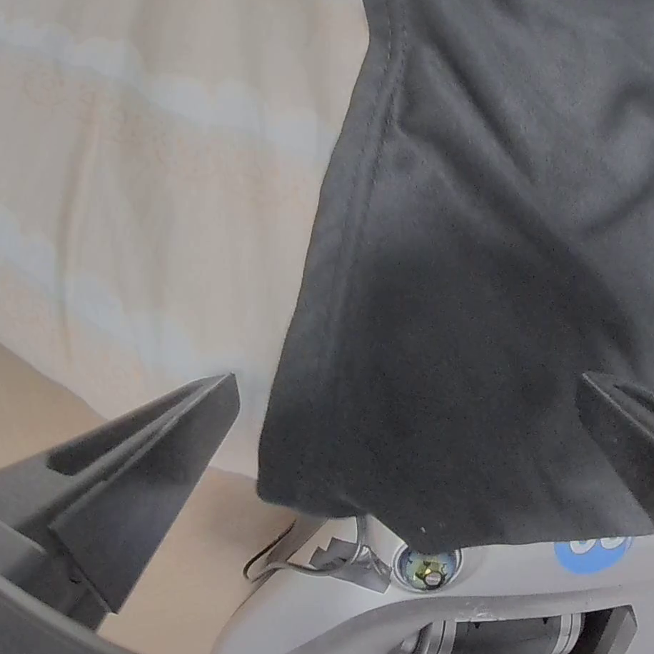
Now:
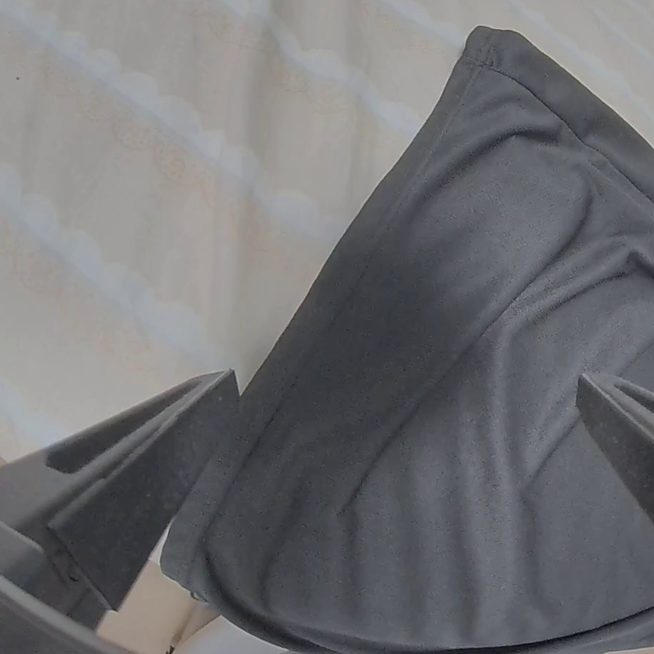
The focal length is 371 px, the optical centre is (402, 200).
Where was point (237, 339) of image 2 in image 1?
[142, 45]
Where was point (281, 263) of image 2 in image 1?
out of view
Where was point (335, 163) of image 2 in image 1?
out of view
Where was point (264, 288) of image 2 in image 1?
[173, 1]
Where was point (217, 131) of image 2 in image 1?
out of view
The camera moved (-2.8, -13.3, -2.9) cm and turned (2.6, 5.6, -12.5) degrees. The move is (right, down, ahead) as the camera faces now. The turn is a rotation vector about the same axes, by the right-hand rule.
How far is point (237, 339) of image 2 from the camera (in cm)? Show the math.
Match in image 1: (142, 45)
Lens distortion: too large to triangulate
Depth ~ 14.1 cm
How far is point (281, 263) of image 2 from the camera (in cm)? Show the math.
Match in image 1: out of view, so can't triangulate
Depth ~ 15.6 cm
